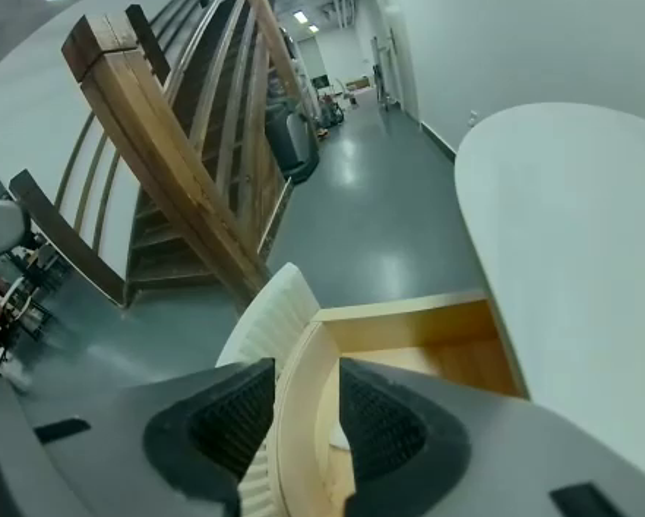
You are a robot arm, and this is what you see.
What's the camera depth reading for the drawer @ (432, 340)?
Around 25.8cm.
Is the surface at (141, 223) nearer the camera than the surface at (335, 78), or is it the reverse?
The surface at (141, 223).
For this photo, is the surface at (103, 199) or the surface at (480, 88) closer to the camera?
The surface at (480, 88).
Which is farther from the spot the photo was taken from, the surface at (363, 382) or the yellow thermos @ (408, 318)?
Not in this picture.
